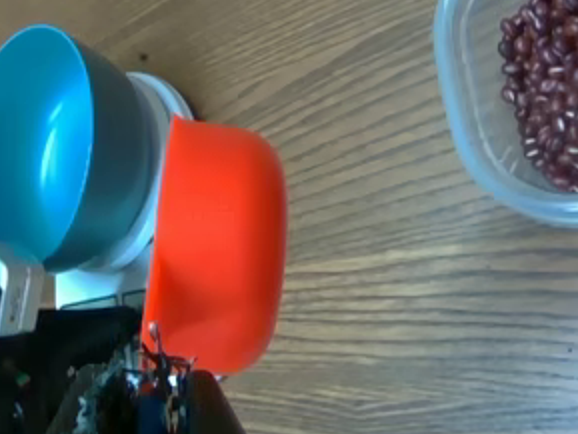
Which is further off, the surface at x=115, y=143 or the surface at x=125, y=401?
The surface at x=115, y=143

What's the camera's distance to the surface at x=67, y=371?
361 mm

For the surface at x=129, y=53 and the surface at x=283, y=69, whose distance to the camera is larger?
The surface at x=129, y=53

Determine whether the surface at x=159, y=397 is positioned at a distance of less than 100 mm from the camera.
Yes

I need to know if the surface at x=73, y=257 is closer than 680 mm to the camera.
Yes

